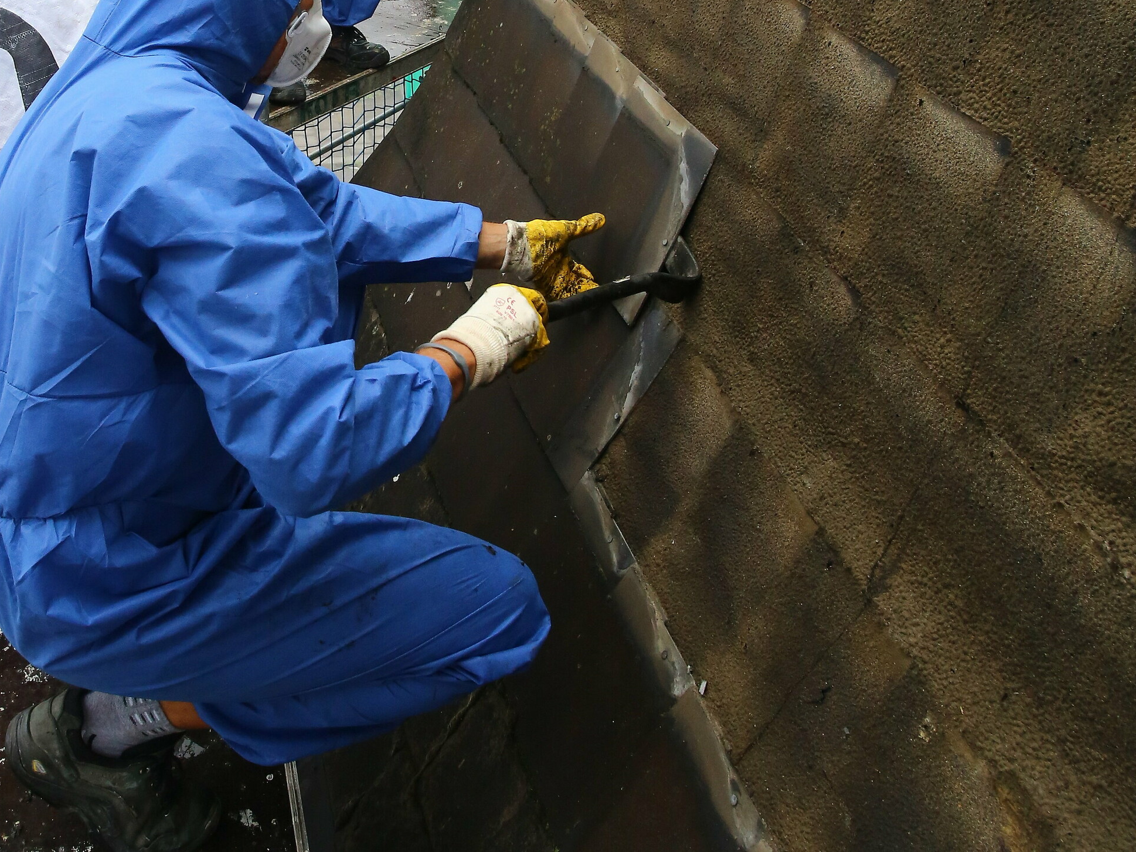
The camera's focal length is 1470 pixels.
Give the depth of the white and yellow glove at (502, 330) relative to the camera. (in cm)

Maybe 168.9 centimetres.

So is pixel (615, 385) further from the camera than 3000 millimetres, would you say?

no

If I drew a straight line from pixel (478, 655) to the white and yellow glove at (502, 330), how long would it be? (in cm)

Around 38.6 centimetres.

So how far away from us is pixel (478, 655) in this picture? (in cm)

That's 172.5 centimetres.

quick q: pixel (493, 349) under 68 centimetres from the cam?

no

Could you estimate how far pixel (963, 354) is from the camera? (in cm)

134.3 centimetres, roughly.

